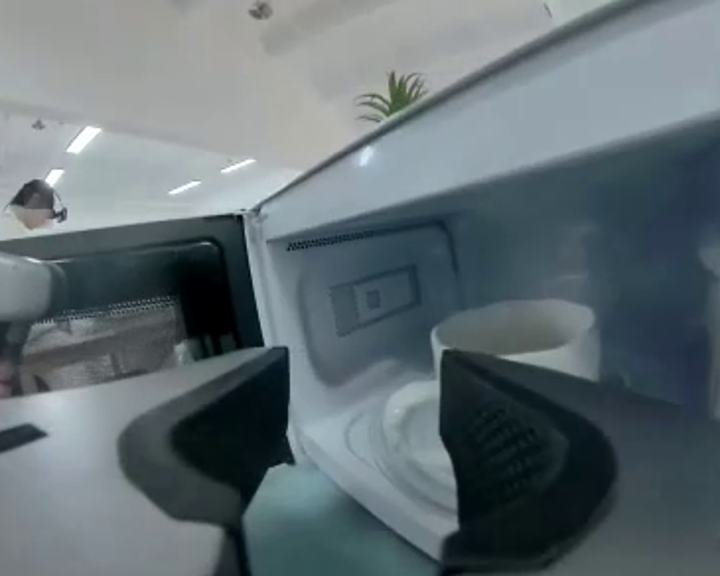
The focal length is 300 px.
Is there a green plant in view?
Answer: Yes, a spiky green one.
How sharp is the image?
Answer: Somewhat soft and blurry.
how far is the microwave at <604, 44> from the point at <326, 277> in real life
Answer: 27.1 centimeters
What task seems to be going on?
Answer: The gripper seems to be putting a white cup into a microwave or taking it out.
